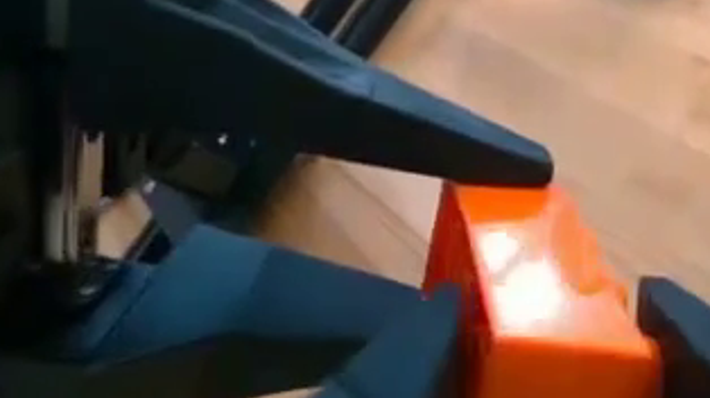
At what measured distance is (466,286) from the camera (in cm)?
10.5

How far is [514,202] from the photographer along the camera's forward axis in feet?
0.41

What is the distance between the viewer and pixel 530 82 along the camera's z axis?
412 millimetres

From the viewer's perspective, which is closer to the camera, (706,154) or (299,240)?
(706,154)

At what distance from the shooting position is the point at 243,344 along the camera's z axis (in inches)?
5.61

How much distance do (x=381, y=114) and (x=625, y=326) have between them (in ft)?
0.19

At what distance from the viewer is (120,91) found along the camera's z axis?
0.434ft

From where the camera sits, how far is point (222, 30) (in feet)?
0.42

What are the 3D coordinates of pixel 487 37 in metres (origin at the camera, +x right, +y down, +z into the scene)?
(0.082, -0.100, 0.447)

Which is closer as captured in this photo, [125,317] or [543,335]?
[543,335]

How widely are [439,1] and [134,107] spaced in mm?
385

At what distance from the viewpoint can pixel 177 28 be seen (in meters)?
0.13

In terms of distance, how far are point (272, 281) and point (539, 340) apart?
0.08m

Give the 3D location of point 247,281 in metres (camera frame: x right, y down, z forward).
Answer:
(-0.021, 0.017, 0.156)

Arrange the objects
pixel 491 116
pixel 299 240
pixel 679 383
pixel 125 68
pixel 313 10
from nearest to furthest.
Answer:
pixel 679 383 → pixel 125 68 → pixel 491 116 → pixel 299 240 → pixel 313 10

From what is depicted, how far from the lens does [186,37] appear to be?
0.422 ft

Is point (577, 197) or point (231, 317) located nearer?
point (231, 317)

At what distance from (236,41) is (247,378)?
2.48 inches

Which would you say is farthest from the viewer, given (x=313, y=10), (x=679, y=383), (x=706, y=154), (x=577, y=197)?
(x=313, y=10)

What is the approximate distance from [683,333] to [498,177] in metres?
0.05

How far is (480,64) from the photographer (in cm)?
44.2

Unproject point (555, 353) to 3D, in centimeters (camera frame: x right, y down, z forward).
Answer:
(2.4, 1.9, 8.6)

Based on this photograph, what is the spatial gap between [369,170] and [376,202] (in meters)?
0.02
